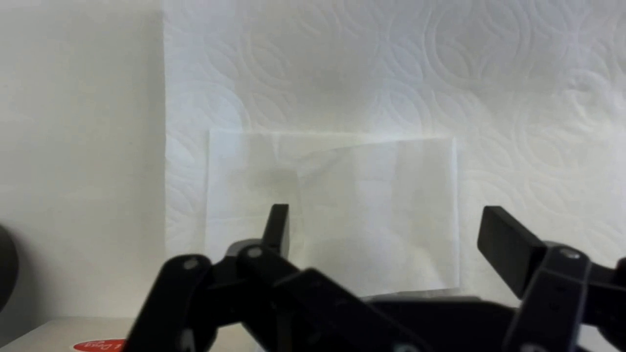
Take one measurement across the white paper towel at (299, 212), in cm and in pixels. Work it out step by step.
True size ≈ 14.5 cm
Endpoints: (207, 209), (457, 219)
Apparent size = √((457 - 207)² + (219 - 209)²) = 250 px
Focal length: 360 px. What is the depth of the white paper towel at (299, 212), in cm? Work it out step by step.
Depth = focal length × true size / apparent size = 360 × 14.5 / 250 = 20.9 cm
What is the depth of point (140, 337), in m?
0.08
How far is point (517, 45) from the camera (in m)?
0.20
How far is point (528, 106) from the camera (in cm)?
20.4
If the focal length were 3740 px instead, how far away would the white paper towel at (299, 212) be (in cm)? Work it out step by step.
Depth = focal length × true size / apparent size = 3740 × 14.5 / 250 = 216.9 cm
